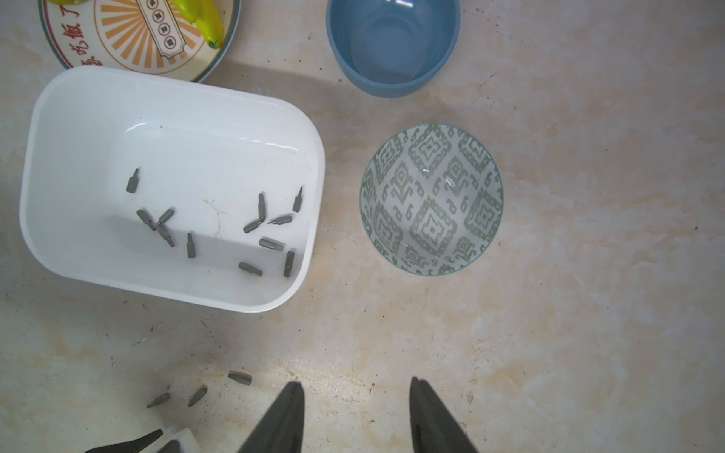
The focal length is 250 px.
Q1. Locate a patterned bowl with one point. Answer 'missing' if you can't see it.
A1. <432, 200>

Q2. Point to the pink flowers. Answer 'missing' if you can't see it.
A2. missing

